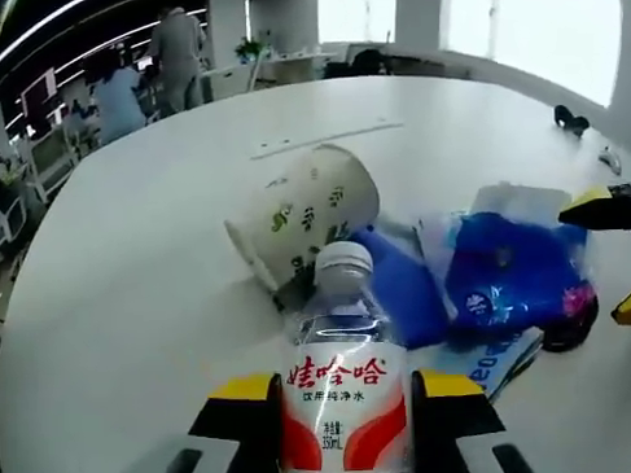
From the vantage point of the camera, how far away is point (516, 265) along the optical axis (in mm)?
147

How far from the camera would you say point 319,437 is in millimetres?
71

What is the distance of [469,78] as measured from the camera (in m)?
1.944

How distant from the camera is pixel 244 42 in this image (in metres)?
2.814

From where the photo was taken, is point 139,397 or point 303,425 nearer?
point 303,425

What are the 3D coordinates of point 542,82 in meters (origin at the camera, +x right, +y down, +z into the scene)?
(1.732, -1.289, 1.344)

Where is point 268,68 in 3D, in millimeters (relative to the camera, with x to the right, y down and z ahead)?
(-694, -2378, 3312)

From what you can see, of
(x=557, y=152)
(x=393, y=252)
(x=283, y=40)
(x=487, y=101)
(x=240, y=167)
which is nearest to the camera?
(x=393, y=252)

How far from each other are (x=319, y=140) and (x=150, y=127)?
62.0 cm

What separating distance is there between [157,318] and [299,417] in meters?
0.151

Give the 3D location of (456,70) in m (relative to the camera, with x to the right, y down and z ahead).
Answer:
(1.215, -1.527, 1.897)

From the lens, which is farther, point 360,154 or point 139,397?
point 360,154

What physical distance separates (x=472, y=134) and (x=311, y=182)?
0.442 meters

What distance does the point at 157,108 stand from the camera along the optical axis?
201.3 cm

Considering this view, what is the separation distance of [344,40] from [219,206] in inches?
159.82

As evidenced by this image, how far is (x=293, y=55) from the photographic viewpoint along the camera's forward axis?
9.386 ft

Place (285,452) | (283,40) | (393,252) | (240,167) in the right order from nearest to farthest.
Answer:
(285,452) < (393,252) < (240,167) < (283,40)

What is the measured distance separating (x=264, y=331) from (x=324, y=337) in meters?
0.086

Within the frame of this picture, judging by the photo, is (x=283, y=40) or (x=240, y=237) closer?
(x=240, y=237)

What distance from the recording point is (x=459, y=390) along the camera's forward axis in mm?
74

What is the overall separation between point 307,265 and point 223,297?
0.074m

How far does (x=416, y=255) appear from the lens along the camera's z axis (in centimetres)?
19.1

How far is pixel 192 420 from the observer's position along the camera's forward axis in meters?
0.120
